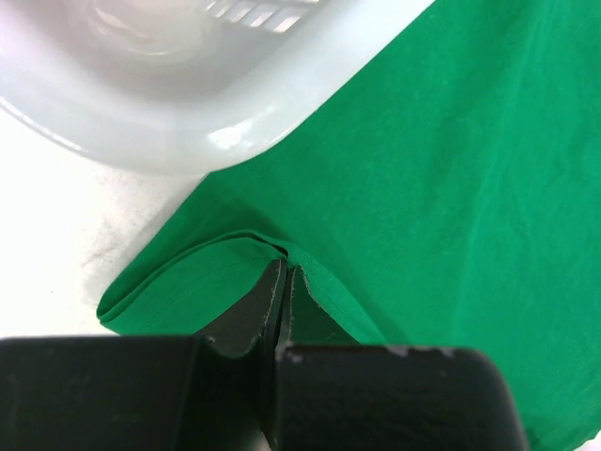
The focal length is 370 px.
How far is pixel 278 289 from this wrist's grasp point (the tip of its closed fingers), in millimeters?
38

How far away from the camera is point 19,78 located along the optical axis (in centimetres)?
6.7

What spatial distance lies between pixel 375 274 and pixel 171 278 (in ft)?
0.416

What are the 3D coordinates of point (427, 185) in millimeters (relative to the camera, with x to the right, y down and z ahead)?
(80, -27, 230)

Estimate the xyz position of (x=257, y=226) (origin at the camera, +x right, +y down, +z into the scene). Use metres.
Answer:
(-0.022, -0.002, 0.202)

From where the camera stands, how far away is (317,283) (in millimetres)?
227

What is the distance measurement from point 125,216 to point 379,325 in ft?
0.587

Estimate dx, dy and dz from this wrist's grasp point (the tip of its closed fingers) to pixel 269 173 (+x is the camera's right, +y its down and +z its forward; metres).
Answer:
(-0.011, -0.047, 0.045)

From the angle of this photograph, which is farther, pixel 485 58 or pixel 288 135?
pixel 485 58

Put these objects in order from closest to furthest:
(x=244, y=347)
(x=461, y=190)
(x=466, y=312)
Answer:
(x=244, y=347) → (x=461, y=190) → (x=466, y=312)

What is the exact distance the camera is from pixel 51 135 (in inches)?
2.64

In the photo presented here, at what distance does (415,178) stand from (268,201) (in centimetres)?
9.3

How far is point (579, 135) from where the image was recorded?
260 mm

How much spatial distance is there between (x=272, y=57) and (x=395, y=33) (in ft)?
0.089

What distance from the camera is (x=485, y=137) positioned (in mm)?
228

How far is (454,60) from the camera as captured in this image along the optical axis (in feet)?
0.680

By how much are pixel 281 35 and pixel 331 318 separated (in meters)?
0.067

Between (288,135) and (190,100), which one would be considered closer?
(190,100)

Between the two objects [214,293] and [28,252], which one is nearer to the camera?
[28,252]

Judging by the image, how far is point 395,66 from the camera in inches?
7.74

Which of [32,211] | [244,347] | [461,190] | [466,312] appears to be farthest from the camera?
[466,312]

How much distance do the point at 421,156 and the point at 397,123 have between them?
2.7cm

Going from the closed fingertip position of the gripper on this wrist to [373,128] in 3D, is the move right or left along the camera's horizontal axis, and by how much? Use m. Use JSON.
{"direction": "right", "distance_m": 0.047}

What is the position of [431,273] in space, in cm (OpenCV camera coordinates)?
(9.3, 3.1, 25.7)

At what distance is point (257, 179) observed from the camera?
0.193 metres

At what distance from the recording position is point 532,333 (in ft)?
1.110

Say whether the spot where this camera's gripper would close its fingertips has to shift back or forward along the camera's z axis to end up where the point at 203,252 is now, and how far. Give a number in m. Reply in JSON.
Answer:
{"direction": "forward", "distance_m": 0.044}
